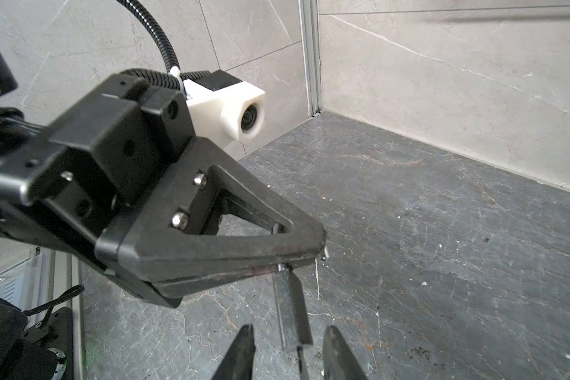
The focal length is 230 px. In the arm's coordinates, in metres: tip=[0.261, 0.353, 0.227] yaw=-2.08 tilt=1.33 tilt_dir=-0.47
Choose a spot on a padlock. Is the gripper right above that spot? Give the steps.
Padlock: at (293, 311)
Spot straight below the gripper: (287, 336)
Offset right in the image ≈ 0.004 m
Offset up in the image ≈ 0.007 m
Image right, in the arm's axes = (cos(yaw), sin(yaw)) = (cos(-2.08), sin(-2.08)) = (-0.487, -0.873)
Image up, in the arm's axes = (-sin(yaw), cos(yaw)) = (0.873, -0.487)
Move = offset right * image right + offset up * image up = 0.004 * (-0.487, -0.873) + 0.007 * (0.873, -0.487) = (0.004, -0.007) m
Target = tip + move = (0.261, 0.353) + (0.004, -0.007) = (0.265, 0.346) m
Distance to move = sqrt(0.004^2 + (-0.007)^2) = 0.008 m
Lined up (within 0.02 m)? 0.008 < 0.02, so yes
